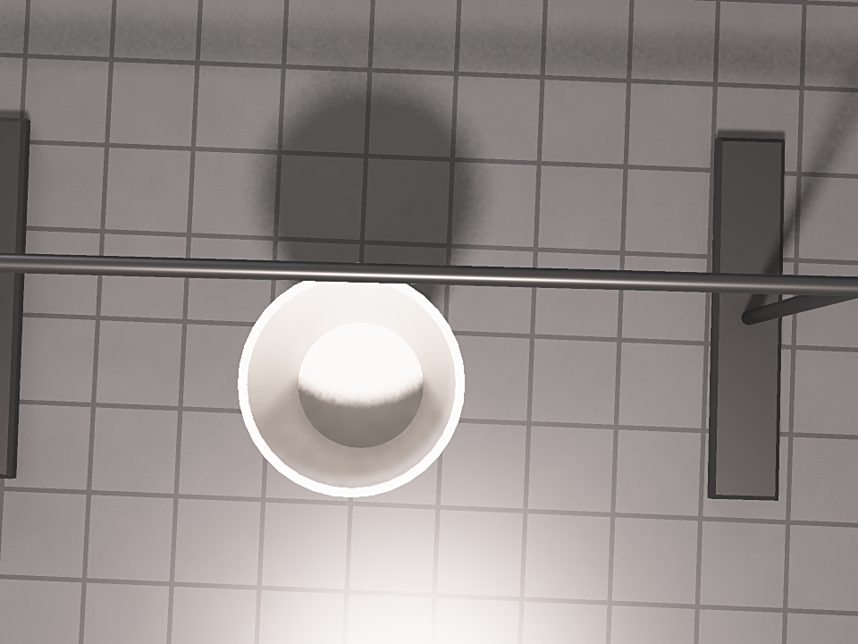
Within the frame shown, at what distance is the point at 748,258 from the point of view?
738 millimetres

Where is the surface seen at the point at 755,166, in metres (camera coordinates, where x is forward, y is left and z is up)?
(0.740, -0.145, 0.069)

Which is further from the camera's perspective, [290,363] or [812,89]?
[812,89]

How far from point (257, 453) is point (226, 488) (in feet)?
0.068

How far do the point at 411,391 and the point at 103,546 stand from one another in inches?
7.52

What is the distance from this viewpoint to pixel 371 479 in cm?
57.4

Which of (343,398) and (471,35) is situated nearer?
(343,398)

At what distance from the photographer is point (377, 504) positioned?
2.444 feet

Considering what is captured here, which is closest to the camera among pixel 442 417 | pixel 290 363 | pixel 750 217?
pixel 442 417

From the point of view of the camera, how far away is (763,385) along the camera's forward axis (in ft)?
2.411

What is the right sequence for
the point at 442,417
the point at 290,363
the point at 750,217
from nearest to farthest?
the point at 442,417
the point at 290,363
the point at 750,217

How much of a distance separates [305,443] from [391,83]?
21.3 cm

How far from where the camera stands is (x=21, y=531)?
745 mm

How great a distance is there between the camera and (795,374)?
29.41 inches

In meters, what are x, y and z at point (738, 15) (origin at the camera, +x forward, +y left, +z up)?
(0.755, -0.140, 0.138)

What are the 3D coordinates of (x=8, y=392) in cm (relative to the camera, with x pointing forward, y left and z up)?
(73.6, 18.5, -3.1)

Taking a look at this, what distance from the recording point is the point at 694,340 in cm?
74.8

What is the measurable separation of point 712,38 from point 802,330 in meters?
0.138

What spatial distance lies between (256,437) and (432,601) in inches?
8.14

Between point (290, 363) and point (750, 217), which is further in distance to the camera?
point (750, 217)

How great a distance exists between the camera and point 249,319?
2.458 feet

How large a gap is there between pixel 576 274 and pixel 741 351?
219 millimetres

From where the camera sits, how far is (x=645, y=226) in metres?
0.750
